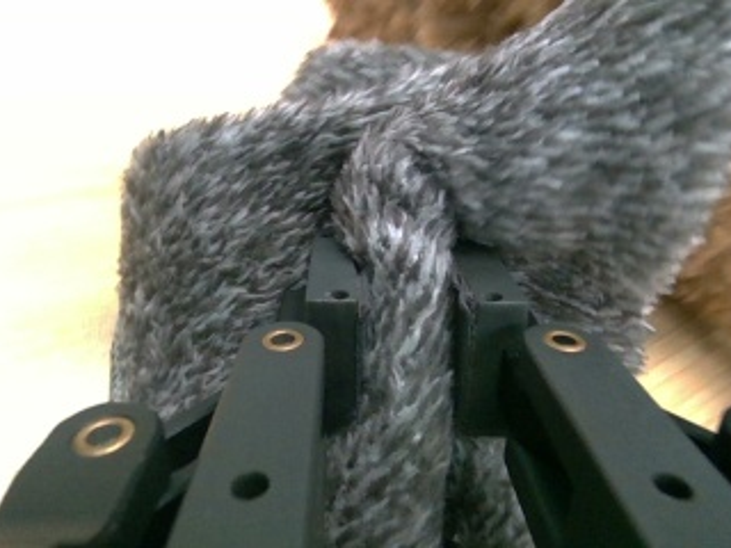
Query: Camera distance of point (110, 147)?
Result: Approximately 6.7 inches
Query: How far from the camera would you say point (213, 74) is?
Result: Approximately 8.1 inches
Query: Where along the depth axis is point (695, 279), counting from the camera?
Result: Approximately 7.9 inches
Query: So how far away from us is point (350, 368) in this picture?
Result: Approximately 3.2 inches
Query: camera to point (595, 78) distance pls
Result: Approximately 3.3 inches
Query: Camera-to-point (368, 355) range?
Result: Approximately 3.4 inches
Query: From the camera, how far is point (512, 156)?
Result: Approximately 3.5 inches
